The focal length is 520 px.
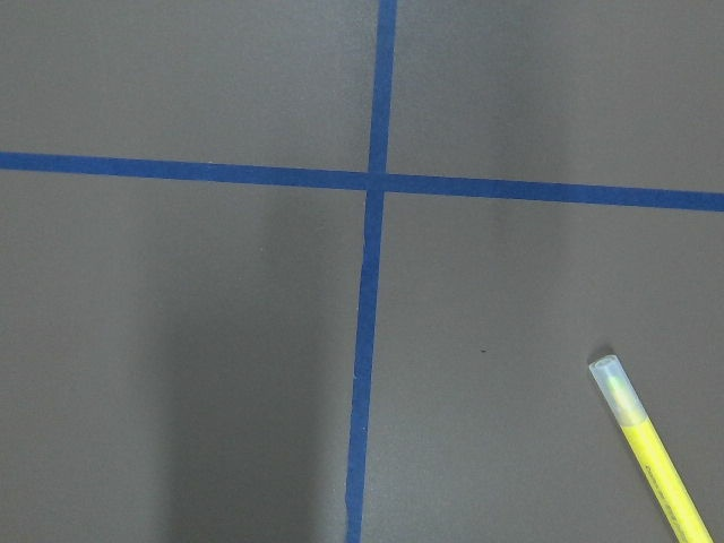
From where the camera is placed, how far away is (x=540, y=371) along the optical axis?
0.26 m

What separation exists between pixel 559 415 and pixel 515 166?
12.8 centimetres

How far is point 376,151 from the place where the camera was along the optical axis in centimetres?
26.5

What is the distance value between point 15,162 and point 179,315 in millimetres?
116

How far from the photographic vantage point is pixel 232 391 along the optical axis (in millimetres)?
266

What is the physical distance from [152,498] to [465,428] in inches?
6.45

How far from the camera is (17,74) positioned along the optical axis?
0.27 metres

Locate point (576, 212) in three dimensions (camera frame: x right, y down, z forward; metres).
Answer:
(0.108, -0.029, 0.264)

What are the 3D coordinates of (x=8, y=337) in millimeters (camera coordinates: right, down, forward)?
(-182, 35, 267)

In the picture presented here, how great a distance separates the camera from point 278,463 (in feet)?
0.87

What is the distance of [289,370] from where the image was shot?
0.27m

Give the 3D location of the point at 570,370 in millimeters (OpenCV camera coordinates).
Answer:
(105, 51, 264)

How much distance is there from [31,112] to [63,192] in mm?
45

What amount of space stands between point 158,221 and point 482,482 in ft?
0.69

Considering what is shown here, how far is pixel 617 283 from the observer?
0.26 metres

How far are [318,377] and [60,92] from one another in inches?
7.76

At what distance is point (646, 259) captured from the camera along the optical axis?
0.865ft

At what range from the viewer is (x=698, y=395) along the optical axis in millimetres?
263
